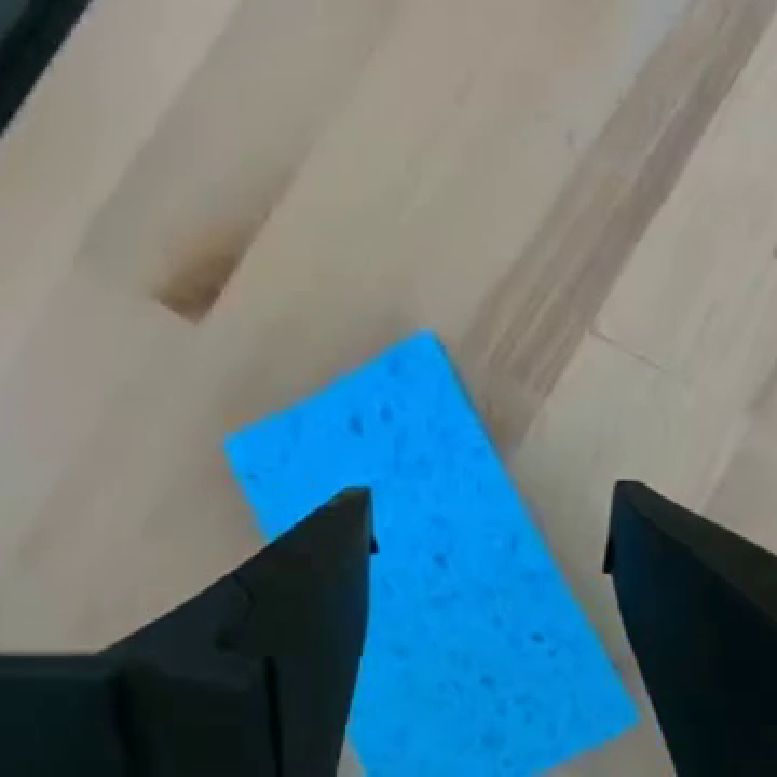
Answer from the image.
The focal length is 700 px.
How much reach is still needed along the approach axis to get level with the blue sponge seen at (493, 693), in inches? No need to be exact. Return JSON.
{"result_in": 1}
